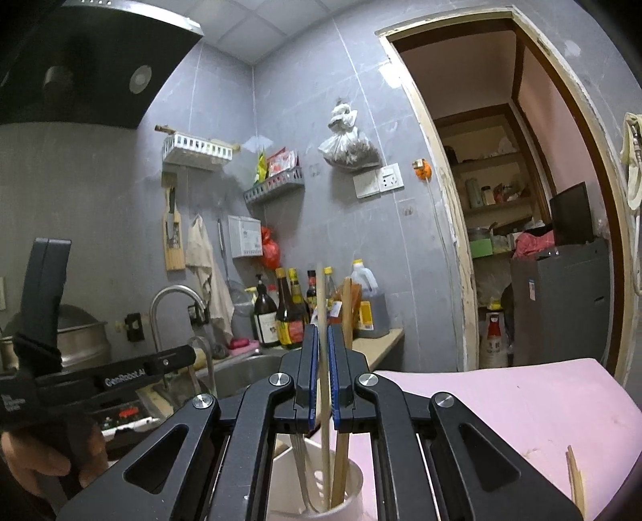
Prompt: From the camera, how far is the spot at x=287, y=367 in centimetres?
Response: 8.8

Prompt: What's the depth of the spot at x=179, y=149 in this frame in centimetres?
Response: 64.8

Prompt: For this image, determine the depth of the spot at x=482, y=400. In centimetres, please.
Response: 26.2

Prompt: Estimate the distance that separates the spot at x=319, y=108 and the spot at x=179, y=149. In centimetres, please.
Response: 59.5

